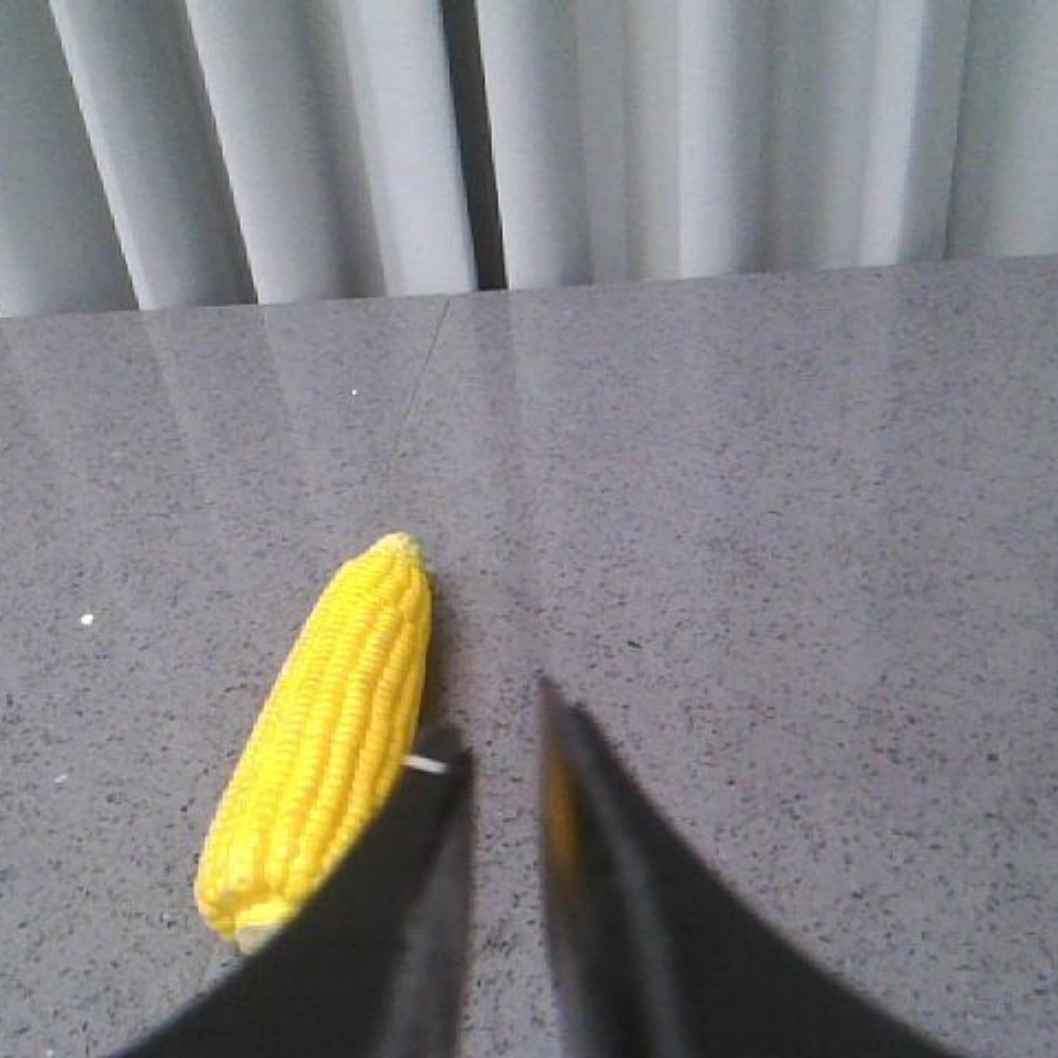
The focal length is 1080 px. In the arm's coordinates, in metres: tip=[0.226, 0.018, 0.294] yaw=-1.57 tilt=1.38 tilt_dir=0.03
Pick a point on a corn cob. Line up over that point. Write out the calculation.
Corn cob: pixel (329, 743)
Spot straight below the gripper: (519, 801)
Error right in the image ~ -0.073 m
Error up in the image ~ 0.157 m
Image right, in the arm's axes = (cos(yaw), sin(yaw)) = (cos(-1.57), sin(-1.57)) = (0.001, -1.000)
Image up, in the arm's axes = (-sin(yaw), cos(yaw)) = (1.000, 0.001)
Move = error right * image right + error up * image up = -0.073 * (0.001, -1.000) + 0.157 * (1.000, 0.001) = (0.157, 0.073) m
Target = tip + move = (0.226, 0.018) + (0.157, 0.073) = (0.383, 0.091) m
Length of the move = sqrt(0.157**2 + 0.073**2) = 0.173 m
Lined up already (within 0.02 m)? 0.173 >= 0.02, so no
